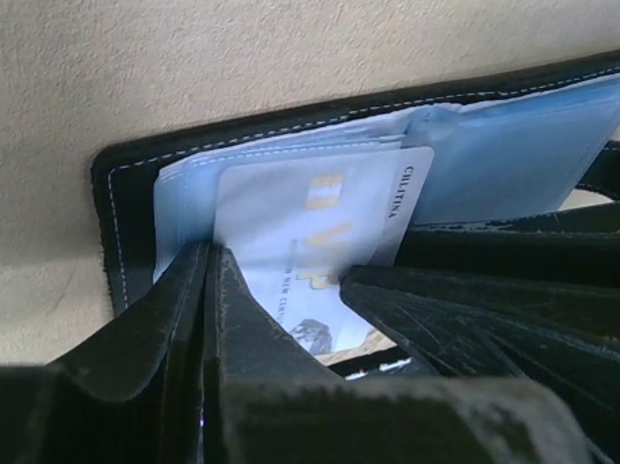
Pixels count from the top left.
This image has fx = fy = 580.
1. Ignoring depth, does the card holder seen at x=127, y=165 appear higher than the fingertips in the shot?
yep
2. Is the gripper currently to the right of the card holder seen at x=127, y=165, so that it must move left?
yep
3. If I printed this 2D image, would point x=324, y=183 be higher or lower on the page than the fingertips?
higher
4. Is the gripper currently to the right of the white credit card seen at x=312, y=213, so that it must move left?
nope
